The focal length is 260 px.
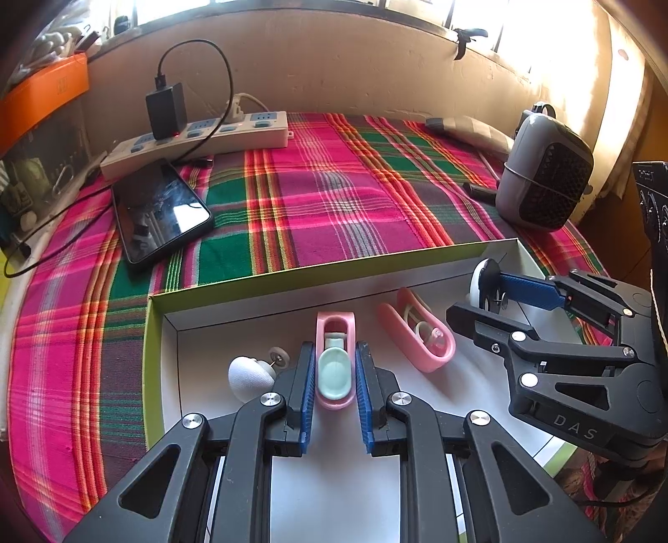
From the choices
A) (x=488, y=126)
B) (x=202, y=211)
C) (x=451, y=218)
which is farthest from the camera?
(x=488, y=126)

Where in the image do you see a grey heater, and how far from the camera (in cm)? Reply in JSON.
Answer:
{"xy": [542, 176], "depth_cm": 17.2}

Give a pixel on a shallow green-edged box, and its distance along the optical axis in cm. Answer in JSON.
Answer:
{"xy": [317, 272], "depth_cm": 12.4}

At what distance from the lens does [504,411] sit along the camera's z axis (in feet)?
0.383

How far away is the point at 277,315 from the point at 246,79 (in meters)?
0.400

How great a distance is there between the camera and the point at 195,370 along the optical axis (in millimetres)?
115

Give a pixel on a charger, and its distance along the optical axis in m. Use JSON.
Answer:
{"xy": [165, 112], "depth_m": 0.201}

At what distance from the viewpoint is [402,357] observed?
13.4cm

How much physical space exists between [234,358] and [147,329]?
0.048 meters

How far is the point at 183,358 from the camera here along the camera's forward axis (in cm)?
11.8

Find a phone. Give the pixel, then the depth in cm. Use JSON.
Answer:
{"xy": [158, 209], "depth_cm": 17.2}

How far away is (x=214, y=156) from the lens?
0.796 feet

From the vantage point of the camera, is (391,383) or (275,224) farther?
(275,224)

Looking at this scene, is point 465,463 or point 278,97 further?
point 278,97

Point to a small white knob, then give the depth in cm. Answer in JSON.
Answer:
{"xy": [249, 378], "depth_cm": 9.7}

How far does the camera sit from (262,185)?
21.2cm

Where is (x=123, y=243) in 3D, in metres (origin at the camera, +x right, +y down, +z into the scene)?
(-0.161, -0.031, 0.147)

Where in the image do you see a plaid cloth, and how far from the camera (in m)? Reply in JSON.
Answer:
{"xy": [334, 196], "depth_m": 0.212}

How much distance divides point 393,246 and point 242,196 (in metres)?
0.131

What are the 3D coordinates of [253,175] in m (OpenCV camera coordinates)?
(-0.076, -0.103, 0.220)

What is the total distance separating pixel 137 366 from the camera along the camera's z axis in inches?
4.36

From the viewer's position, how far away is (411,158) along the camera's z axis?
0.945ft

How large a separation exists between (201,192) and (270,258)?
111 millimetres
